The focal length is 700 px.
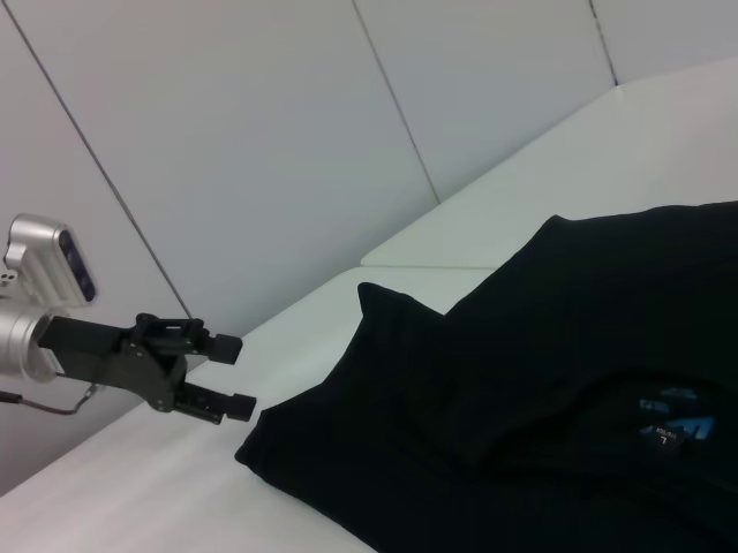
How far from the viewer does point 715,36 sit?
1.009 m

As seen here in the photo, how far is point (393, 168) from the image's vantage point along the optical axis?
3.273 feet

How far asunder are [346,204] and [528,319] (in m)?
0.466

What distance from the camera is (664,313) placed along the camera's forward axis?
0.474m

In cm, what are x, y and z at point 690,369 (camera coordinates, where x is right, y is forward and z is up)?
(18.1, 40.7, -5.3)

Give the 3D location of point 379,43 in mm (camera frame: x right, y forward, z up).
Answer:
(6, 971, 325)

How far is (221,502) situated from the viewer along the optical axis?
1.680ft

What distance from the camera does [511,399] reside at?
0.460 m

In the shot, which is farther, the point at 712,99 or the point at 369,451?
the point at 712,99

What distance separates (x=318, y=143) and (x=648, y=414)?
2.135 feet

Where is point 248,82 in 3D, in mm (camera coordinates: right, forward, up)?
(-161, 888, 248)

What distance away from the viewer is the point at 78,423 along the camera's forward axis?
81.8 centimetres

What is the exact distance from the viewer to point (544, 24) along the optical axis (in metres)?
1.103

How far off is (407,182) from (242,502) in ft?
1.998

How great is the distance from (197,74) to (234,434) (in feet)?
1.534

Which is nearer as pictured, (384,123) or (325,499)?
(325,499)

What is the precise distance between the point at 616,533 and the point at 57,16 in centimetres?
76.8

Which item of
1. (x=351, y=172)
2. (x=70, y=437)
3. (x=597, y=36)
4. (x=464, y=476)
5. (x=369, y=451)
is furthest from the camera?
(x=597, y=36)

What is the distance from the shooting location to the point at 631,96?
107.8 cm

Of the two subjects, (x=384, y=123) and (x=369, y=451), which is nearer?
(x=369, y=451)

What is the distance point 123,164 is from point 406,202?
38.9cm

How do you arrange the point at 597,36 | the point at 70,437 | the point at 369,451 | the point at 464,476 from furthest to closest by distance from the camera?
the point at 597,36
the point at 70,437
the point at 369,451
the point at 464,476

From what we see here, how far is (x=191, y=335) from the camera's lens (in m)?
0.517
